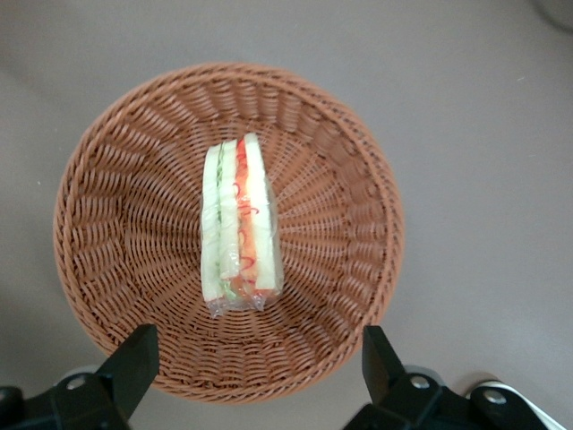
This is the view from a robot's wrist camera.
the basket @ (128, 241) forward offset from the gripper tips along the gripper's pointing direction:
0.17 m
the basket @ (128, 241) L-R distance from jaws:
Left 0.14 m
